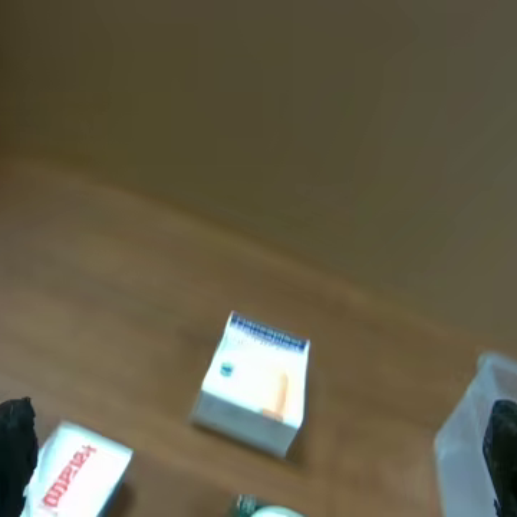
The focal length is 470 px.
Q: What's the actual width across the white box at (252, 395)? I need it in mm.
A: 78 millimetres.
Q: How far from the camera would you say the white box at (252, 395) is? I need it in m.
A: 0.347 metres.
